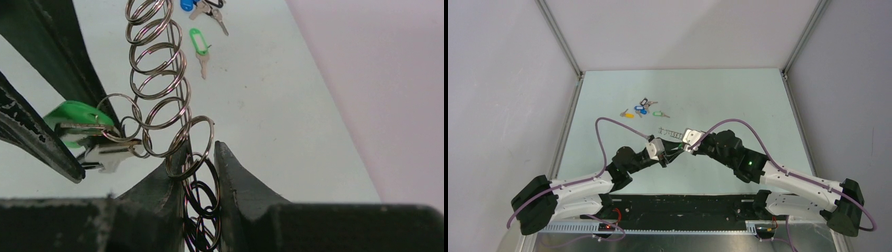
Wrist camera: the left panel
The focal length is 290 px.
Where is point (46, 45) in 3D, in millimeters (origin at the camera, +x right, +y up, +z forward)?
(-62, 28, 98)

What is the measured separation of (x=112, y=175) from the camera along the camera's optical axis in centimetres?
33.4

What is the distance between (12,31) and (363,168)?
27.35 inches

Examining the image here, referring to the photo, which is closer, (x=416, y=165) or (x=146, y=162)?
(x=146, y=162)

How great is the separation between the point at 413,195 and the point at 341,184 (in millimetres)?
164

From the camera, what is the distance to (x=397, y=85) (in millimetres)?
580

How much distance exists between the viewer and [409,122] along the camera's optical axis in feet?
1.932

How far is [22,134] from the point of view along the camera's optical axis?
0.096 m

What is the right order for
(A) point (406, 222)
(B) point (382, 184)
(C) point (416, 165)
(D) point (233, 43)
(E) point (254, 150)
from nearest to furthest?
(A) point (406, 222), (E) point (254, 150), (D) point (233, 43), (C) point (416, 165), (B) point (382, 184)

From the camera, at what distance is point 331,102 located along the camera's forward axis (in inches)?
25.97

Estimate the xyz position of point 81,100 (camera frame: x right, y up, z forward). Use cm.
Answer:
(-5.6, 1.0, 11.2)

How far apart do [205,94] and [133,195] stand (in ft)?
1.238

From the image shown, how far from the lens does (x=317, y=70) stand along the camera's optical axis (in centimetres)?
66.2

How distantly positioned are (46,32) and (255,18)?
1.755 feet

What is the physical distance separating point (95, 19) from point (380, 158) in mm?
618

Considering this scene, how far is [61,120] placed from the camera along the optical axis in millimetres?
107

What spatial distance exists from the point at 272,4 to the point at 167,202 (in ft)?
2.093

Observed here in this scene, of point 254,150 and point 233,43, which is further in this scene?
point 233,43

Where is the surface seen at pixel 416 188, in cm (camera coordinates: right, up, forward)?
(39.5, -12.6, 62.1)

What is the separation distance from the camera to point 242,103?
0.493 m

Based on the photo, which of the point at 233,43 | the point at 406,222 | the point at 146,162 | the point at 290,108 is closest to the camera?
the point at 406,222

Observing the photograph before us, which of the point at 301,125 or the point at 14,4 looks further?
the point at 301,125

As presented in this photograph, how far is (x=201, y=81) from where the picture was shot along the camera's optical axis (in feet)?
1.489
